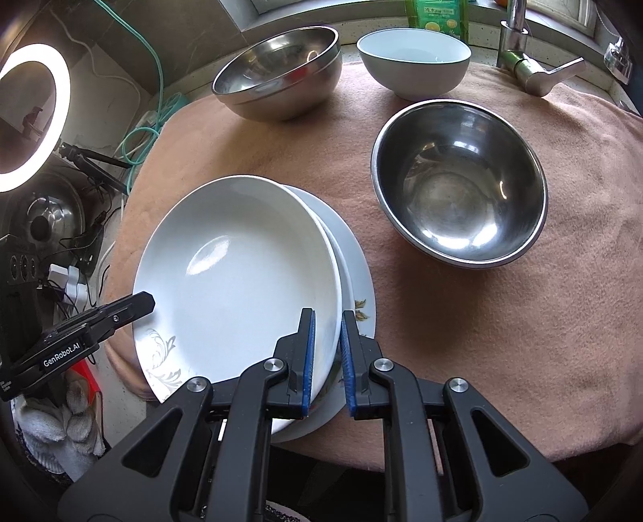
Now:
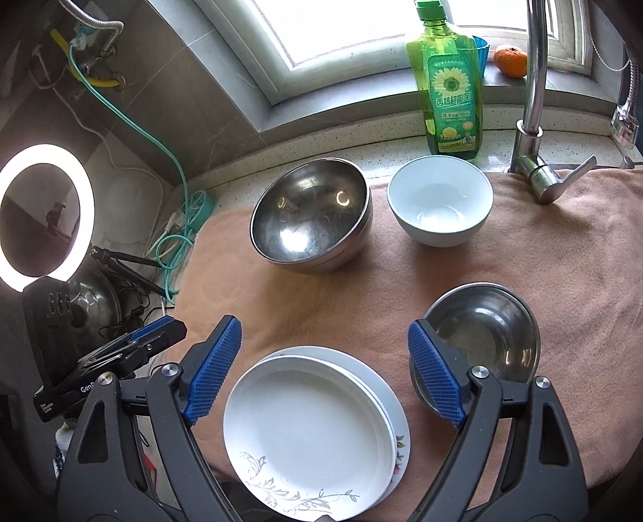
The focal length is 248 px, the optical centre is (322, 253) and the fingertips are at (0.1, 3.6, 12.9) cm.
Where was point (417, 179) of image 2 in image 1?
[392, 44]
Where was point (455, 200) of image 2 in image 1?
[430, 58]
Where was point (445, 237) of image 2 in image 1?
[415, 70]
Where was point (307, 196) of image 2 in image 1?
[277, 58]
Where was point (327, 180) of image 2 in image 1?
[299, 45]
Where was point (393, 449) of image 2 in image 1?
[339, 299]
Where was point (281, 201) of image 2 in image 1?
[250, 58]
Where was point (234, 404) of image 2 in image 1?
[151, 258]
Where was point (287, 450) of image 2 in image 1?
[203, 327]
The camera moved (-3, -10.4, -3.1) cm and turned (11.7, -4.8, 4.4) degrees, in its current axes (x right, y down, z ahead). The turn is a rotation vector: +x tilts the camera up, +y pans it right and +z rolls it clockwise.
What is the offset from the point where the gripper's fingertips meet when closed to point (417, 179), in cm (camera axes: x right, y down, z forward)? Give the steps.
Same point in image 1: (392, 44)
Lens distortion: too large to triangulate
Estimated depth ≈ 25.0 cm
Right of the camera ≈ 10.5 cm
Down from the camera ≈ -8.2 cm
From the fingertips = (right, down, depth) - fingertips = (10.5, -8.2, 25.0) - (0.1, 3.6, 12.9) = (10.4, -11.8, 12.1) cm
Would closing now pinch that exact spot? no
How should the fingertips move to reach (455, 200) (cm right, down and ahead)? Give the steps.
Same point in image 1: (430, 58)
Lens distortion: too large to triangulate
Estimated depth ≈ 23.9 cm
Right of the camera ≈ 14.5 cm
Down from the camera ≈ -5.8 cm
From the fingertips = (right, down, depth) - fingertips = (14.5, -5.8, 23.9) - (0.1, 3.6, 12.9) = (14.4, -9.4, 11.0) cm
Would closing now pinch that exact spot? no
